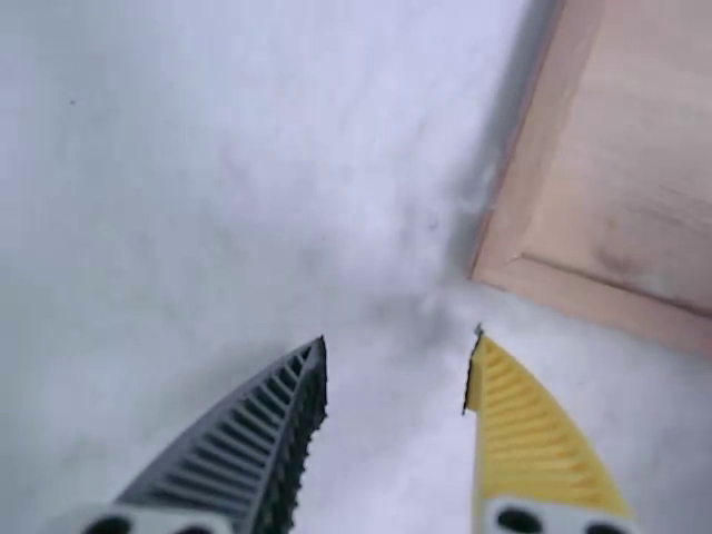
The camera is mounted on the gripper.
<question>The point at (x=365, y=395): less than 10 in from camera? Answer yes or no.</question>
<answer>Yes</answer>
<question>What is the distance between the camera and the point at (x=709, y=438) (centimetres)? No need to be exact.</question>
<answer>13</answer>
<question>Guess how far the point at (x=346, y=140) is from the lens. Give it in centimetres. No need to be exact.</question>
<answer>13</answer>
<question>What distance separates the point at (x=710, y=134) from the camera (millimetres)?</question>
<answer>125</answer>
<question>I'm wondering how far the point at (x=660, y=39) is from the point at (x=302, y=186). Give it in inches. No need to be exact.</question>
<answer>4</answer>
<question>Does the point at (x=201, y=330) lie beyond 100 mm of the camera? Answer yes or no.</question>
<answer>Yes</answer>
